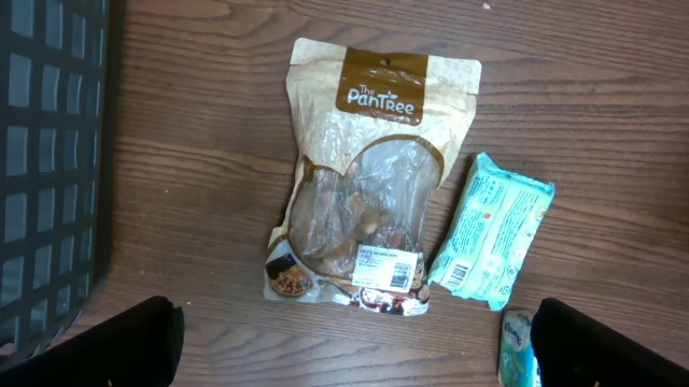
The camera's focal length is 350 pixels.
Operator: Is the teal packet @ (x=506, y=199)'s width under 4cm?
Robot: No
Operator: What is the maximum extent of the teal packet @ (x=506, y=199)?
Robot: It's 11.7cm long.
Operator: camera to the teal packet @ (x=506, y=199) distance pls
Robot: I'd say 29.2cm.
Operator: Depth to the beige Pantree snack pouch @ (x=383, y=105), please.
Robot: Maybe 28.0cm.
